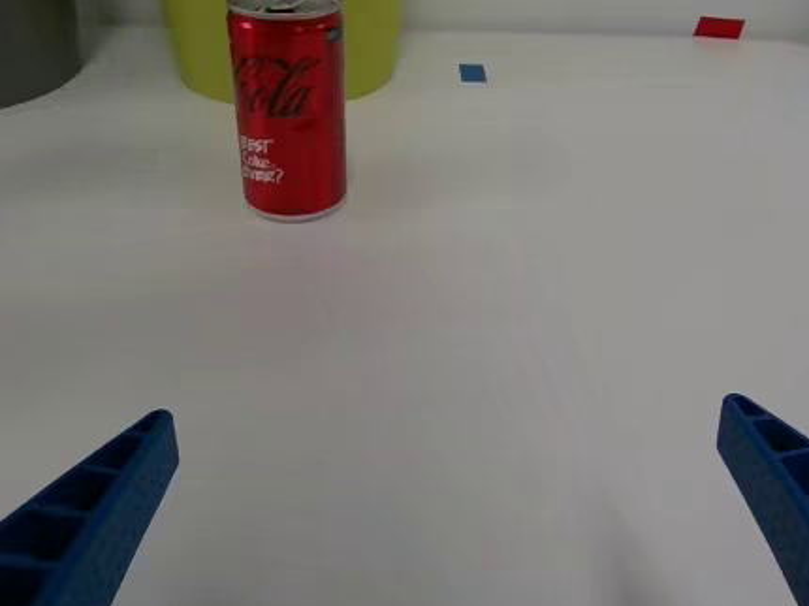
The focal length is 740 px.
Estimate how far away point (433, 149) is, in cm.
44.4
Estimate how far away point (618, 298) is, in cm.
32.7
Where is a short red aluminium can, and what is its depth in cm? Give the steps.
Location: (286, 100)
Edges: (234, 103), (345, 99)
Size in pixels = √((345 − 234)² + (103 − 99)²) = 111 px
True size ≈ 5.1 cm
Distance from the camera = focal length × true size / size in pixels = 740 × 5.1 / 111 = 34.0 cm
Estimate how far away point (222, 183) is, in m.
0.396
